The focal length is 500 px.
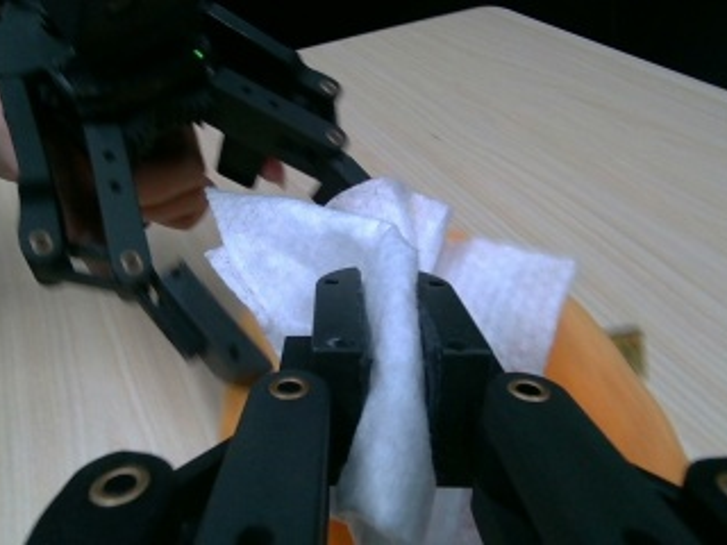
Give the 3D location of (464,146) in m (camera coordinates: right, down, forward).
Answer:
(0.076, -0.096, 0.381)

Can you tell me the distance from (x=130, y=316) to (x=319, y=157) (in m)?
0.154

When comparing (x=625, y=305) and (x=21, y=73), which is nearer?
(x=21, y=73)

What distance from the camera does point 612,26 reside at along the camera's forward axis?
4.528ft

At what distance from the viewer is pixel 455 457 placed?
0.076 m

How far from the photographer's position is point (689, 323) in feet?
0.849

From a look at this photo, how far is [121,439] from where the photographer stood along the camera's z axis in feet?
0.682

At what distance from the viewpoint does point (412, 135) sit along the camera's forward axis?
395 millimetres

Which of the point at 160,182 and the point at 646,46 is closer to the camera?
the point at 160,182

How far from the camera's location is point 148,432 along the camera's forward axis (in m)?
0.210

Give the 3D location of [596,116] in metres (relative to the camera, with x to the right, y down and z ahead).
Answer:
(0.189, -0.127, 0.415)

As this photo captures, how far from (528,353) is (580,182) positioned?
274 millimetres

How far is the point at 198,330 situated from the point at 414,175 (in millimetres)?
255

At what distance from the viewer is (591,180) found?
350 mm

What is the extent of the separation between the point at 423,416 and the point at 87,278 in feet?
0.325

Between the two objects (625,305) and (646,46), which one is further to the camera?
(646,46)

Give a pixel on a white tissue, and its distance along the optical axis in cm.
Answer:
(382, 296), 9.3 cm

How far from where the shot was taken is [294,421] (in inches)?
2.41
